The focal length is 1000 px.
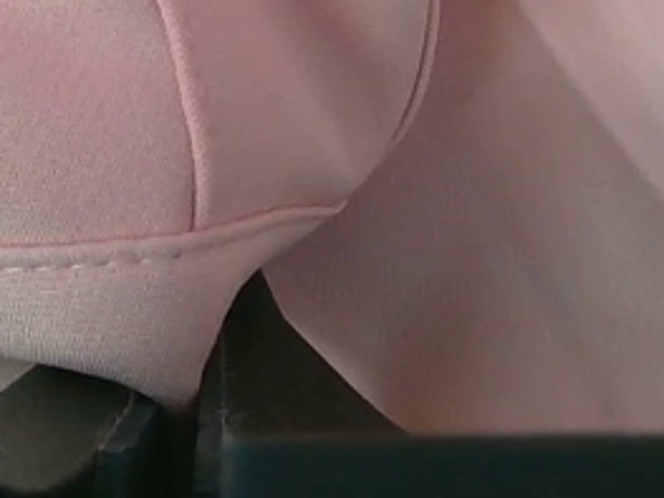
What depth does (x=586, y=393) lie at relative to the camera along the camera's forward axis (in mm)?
166

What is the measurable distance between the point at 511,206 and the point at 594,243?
0.044 feet

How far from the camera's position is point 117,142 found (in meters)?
0.102

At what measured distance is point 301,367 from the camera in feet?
0.310

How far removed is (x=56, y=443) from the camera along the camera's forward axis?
7.5 cm

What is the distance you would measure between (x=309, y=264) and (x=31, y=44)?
2.91 inches

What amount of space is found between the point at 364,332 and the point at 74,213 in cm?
7.3

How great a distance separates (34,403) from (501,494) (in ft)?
0.193

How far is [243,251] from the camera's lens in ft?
0.369

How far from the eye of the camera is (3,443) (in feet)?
0.243

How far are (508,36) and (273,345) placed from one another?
0.226 feet

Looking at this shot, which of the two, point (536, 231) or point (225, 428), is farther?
point (536, 231)

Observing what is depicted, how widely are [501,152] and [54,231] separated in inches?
2.99

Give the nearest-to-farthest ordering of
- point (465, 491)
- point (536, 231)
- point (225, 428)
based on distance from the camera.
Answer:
point (465, 491) < point (225, 428) < point (536, 231)

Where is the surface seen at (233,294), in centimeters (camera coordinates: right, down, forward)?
(-1.1, 0.5, 11.2)

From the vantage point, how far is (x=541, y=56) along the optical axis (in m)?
0.146

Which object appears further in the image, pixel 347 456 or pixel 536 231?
pixel 536 231

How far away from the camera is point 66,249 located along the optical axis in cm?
10.4

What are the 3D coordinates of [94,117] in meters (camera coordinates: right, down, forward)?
(-0.025, -0.014, 0.101)

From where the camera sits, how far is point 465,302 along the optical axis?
0.164 metres

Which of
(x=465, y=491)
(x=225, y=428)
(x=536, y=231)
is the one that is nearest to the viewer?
(x=465, y=491)

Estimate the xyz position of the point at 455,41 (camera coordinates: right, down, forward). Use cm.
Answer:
(1.8, -3.1, 14.9)
